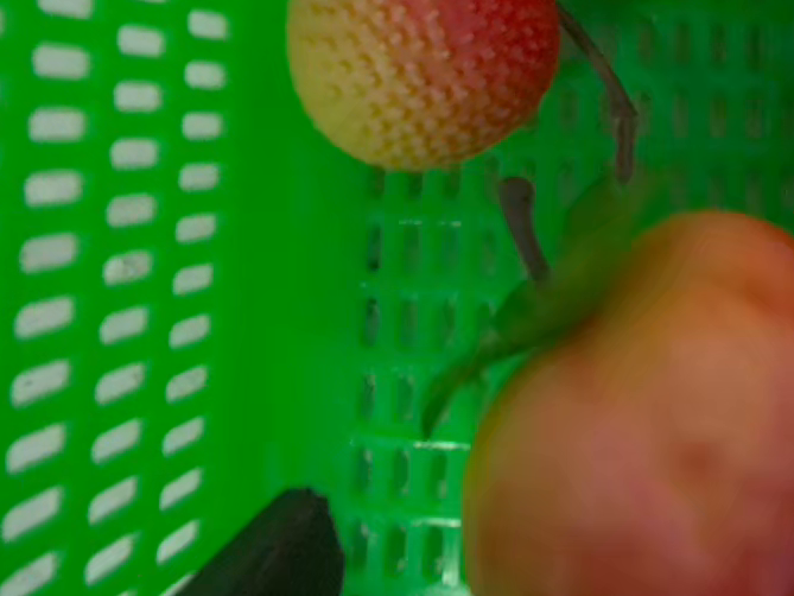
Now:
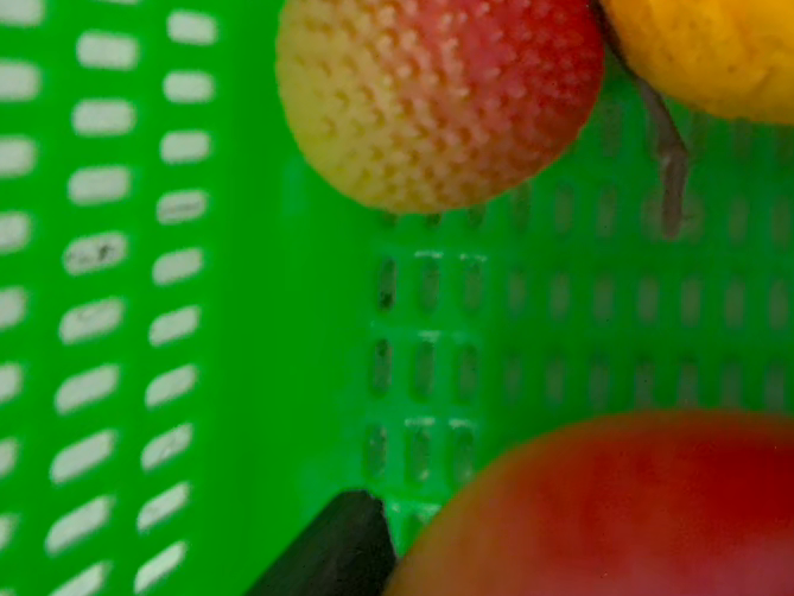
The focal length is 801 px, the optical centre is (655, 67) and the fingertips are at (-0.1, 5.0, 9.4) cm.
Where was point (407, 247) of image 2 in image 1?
[393, 216]
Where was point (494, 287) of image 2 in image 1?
[467, 251]
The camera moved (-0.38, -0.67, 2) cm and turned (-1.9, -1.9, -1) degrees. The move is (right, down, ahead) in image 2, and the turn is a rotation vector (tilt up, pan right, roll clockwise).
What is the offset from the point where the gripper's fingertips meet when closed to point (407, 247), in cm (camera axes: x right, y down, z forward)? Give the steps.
Match in image 1: (393, 216)
Lens distortion: small
Without the rotation = (393, 216) rotated by (1.9, 1.9, 1) degrees = (421, 183)
Parallax in y = 183 − 247 = -64 px
Pixels from centre = 183 − 67 = 116 px
Depth = (focal length × move down − pixels from centre × move ahead) / parallax = (801 × (-0.67) − 116 × 2) / (-64) = (-536.67 − 232) / (-64) = -768.67 / (-64) = 12.0 cm
Right of the camera ≈ -3.7 cm
Down from the camera ≈ 2.5 cm
Offset = (right, down, depth) − fingertips = (-3.7, 2.5, 12.0) − (-0.1, 5.0, 9.4) = (-3.6, -2.5, 2.6) cm
Between the fingers? no
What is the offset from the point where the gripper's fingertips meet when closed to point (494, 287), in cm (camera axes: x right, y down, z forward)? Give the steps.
Match in image 1: (467, 251)
Lens distortion: small
Without the rotation = (467, 251) rotated by (1.9, 1.9, 1) degrees = (493, 219)
Parallax in y = 219 − 287 = -68 px
Pixels from centre = 219 − 67 = 152 px
Depth = (focal length × move down − pixels from centre × move ahead) / parallax = (801 × (-0.67) − 152 × 2) / (-68) = (-536.67 − 304) / (-68) = -840.67 / (-68) = 12.4 cm
Right of the camera ≈ -2.5 cm
Down from the camera ≈ 3.2 cm
Offset = (right, down, depth) − fingertips = (-2.5, 3.2, 12.4) − (-0.1, 5.0, 9.4) = (-2.4, -1.8, 3.0) cm
Between the fingers? no
